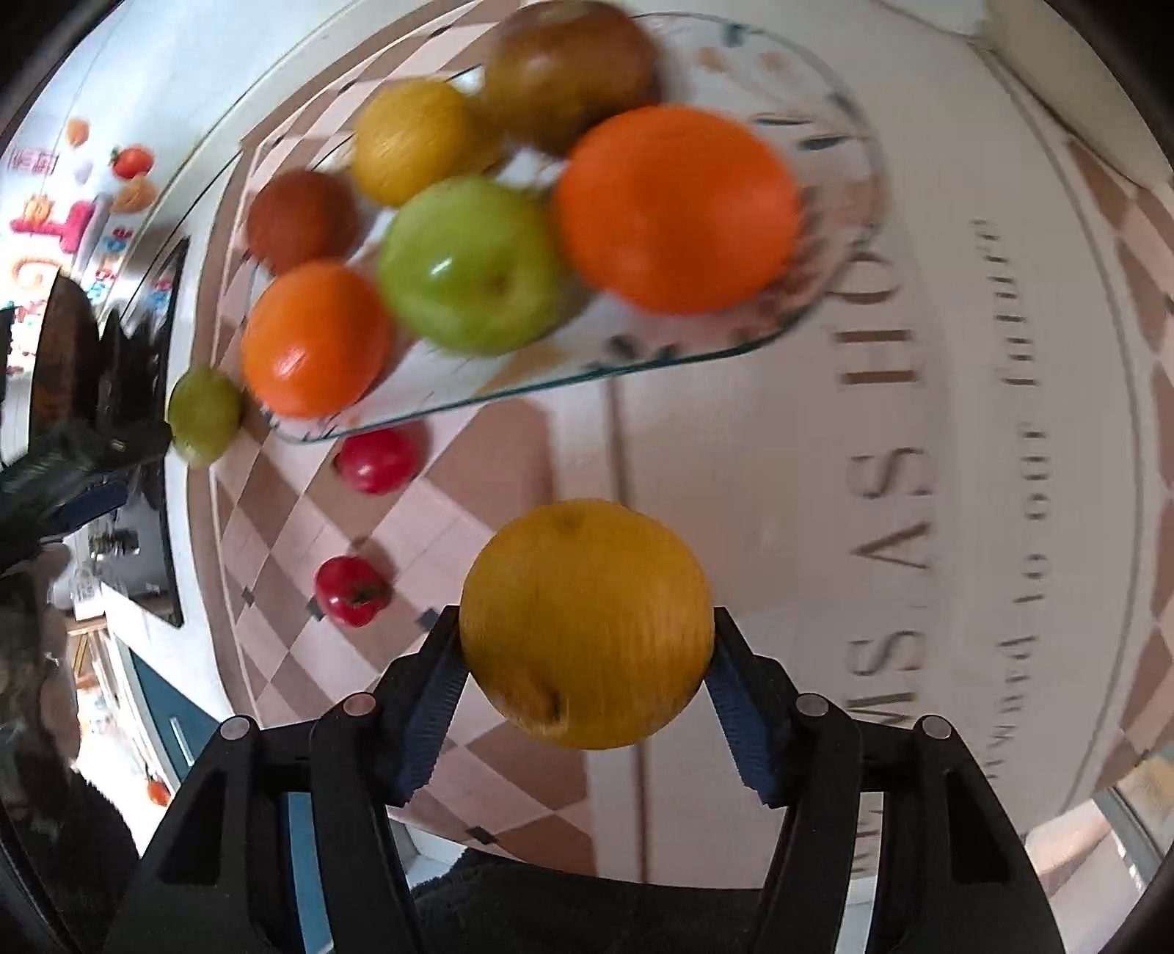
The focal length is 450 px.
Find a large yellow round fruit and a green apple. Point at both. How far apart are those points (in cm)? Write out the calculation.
Large yellow round fruit: pixel (587, 624), depth: about 8.1 cm
Green apple: pixel (469, 265), depth: about 9.8 cm
Offset across the image: about 8.5 cm
Depth offset = 9.8 - 8.1 = 1.7 cm
Total distance = sqrt(offset across the image^2 + depth offset^2) = sqrt(8.5^2 + 1.7^2) = 8.7 cm
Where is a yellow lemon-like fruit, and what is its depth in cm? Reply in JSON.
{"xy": [418, 140], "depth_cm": 10.7}
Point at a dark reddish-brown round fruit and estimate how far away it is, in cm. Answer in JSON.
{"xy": [301, 221], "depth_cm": 13.5}
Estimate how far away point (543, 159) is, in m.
0.139
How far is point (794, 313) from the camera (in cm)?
9.9
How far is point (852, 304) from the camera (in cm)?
11.7
